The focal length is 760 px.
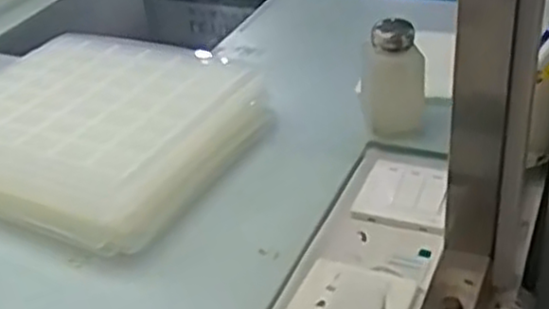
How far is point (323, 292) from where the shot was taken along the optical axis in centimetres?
58.4

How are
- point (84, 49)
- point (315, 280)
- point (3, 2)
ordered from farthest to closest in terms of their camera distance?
point (3, 2) > point (84, 49) > point (315, 280)

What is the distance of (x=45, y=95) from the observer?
0.770 m

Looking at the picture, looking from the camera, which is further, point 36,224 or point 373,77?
point 373,77

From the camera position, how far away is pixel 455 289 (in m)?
0.548

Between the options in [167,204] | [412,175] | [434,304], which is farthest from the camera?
[412,175]

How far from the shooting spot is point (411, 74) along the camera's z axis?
2.450 feet

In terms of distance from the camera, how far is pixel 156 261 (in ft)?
2.109

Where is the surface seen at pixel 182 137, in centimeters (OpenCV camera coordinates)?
(-8.5, -1.6, 70.1)

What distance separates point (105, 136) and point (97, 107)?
54 millimetres

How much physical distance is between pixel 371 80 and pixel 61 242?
0.336m

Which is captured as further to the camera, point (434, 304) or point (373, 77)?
point (373, 77)

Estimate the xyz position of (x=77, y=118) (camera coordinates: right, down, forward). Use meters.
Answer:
(-0.191, -0.035, 0.736)

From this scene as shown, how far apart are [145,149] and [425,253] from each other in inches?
10.29

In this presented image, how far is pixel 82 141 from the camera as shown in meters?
0.702

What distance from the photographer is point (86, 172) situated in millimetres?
685

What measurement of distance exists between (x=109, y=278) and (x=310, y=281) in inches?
6.72

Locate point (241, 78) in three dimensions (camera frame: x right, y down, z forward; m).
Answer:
(-0.034, -0.078, 0.784)

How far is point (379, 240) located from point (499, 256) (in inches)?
4.46

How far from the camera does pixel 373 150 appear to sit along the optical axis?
0.760m

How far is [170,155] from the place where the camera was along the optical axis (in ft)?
2.222

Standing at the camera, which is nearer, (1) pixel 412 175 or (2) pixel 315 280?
(2) pixel 315 280

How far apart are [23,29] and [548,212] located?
869mm
